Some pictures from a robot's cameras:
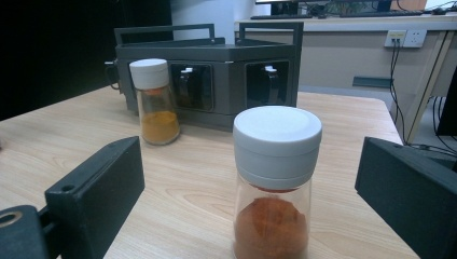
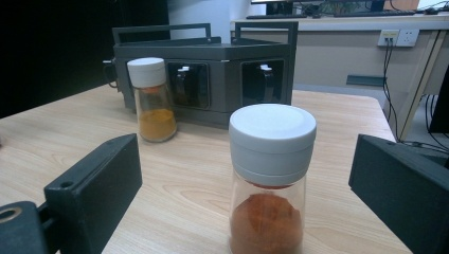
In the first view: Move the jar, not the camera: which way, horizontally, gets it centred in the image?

right

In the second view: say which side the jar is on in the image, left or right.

left

